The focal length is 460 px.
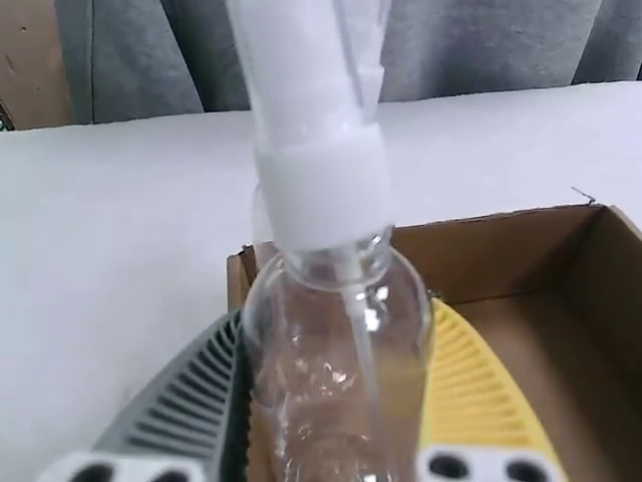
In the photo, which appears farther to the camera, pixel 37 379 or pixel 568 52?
pixel 568 52

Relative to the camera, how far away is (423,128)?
33.9 cm

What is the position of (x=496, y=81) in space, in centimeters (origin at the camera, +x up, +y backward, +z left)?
(12.8, -37.7, -15.2)

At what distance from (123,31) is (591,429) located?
383mm

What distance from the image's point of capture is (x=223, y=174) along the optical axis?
0.32 m

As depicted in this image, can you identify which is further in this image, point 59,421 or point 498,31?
point 498,31

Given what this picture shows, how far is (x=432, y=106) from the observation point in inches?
14.20

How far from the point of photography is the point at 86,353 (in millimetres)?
219

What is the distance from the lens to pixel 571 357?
200 millimetres

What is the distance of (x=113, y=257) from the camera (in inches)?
10.38

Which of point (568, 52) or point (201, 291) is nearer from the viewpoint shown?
point (201, 291)

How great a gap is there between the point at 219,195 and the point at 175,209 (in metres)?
0.03

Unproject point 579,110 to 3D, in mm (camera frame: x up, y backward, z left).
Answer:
(99, -356, -209)

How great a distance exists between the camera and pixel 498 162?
12.21 inches

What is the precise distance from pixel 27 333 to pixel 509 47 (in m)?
0.38

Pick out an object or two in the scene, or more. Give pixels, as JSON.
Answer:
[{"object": "clear bottle", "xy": [331, 332]}]

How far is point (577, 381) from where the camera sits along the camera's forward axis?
0.19 meters

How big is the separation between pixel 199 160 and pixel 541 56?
0.28m
